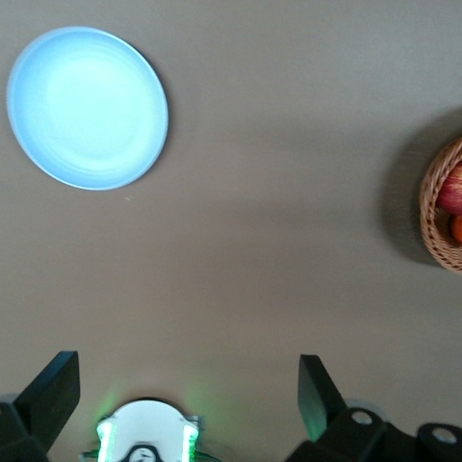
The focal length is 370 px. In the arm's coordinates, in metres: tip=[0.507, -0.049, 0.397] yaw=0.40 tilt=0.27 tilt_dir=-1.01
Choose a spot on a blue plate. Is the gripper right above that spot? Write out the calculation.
Blue plate: pixel (87, 108)
Where the gripper would land: (192, 182)
Offset right in the image ≈ -0.135 m
Offset up in the image ≈ 0.106 m
Image right, in the arm's axes = (cos(yaw), sin(yaw)) = (cos(0.40), sin(0.40)) = (0.921, 0.389)
Image up, in the arm's axes = (-sin(yaw), cos(yaw)) = (-0.389, 0.921)
Move = offset right × image right + offset up × image up = -0.135 × (0.921, 0.389) + 0.106 × (-0.389, 0.921) = (-0.166, 0.045) m
Target = tip + move = (0.507, -0.049) + (-0.166, 0.045) = (0.341, -0.004) m
Distance to move = √((-0.166)² + 0.045²) = 0.172 m
Lined up (within 0.02 m)? 0.172 ≥ 0.02, so no
